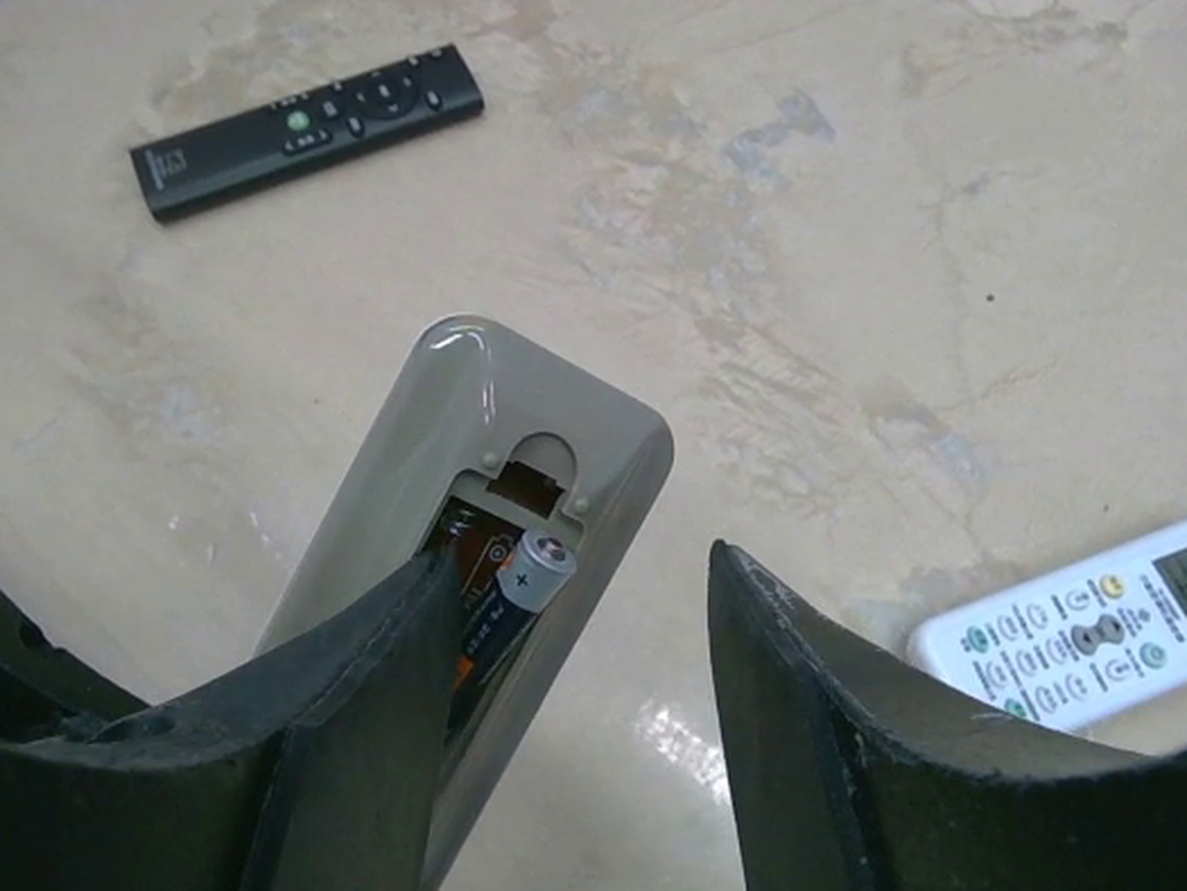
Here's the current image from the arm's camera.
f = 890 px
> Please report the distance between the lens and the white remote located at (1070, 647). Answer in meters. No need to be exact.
approx. 0.29 meters
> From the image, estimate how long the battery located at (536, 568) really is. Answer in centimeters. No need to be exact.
approx. 3 centimeters
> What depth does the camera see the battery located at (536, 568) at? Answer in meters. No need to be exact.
approx. 0.14 meters
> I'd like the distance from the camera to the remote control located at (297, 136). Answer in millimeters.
approx. 380 millimeters
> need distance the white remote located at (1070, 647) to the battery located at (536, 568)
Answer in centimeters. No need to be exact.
approx. 23 centimeters
